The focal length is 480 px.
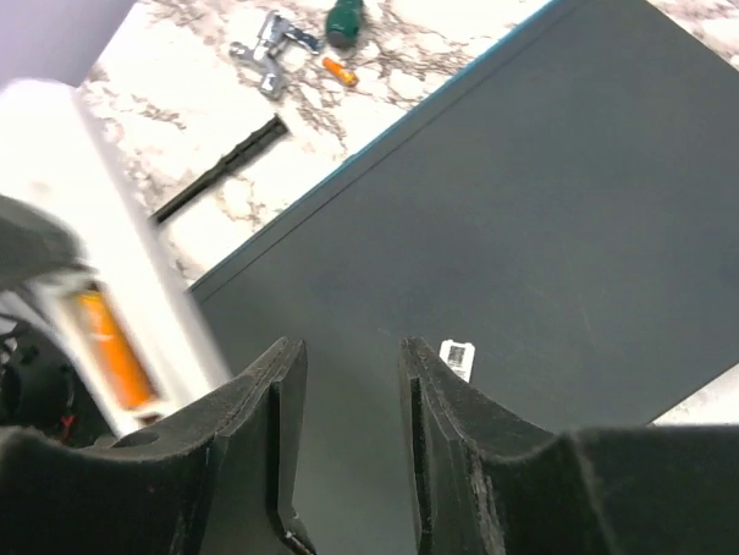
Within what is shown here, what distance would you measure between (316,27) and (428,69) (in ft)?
0.450

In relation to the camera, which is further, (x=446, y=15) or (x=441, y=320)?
(x=446, y=15)

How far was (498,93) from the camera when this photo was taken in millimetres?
381

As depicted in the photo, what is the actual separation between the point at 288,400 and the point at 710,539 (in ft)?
0.339

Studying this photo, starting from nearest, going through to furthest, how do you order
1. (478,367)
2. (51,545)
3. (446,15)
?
(51,545), (478,367), (446,15)

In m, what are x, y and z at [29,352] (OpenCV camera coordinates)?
(-0.348, 0.077, 0.485)

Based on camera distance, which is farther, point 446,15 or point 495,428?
point 446,15

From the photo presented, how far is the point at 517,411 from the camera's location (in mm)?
323

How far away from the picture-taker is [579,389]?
1.032ft

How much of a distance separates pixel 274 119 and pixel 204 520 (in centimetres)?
46.1

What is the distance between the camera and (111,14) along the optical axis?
2.023 feet

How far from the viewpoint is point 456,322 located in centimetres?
34.9

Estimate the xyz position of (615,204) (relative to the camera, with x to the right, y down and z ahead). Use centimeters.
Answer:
(17.3, -5.1, 33.6)

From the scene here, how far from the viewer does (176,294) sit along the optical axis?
155 mm

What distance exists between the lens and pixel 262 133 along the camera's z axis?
477 mm

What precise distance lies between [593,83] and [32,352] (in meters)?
0.576

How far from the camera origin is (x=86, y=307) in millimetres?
155

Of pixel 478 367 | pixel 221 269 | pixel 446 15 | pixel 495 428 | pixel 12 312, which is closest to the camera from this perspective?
pixel 495 428

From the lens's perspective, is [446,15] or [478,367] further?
[446,15]

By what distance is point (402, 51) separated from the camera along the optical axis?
467mm

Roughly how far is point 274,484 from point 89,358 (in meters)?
0.093

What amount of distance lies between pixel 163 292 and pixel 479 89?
32.2 cm

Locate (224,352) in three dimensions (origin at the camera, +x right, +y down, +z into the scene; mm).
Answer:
(-121, 63, 398)
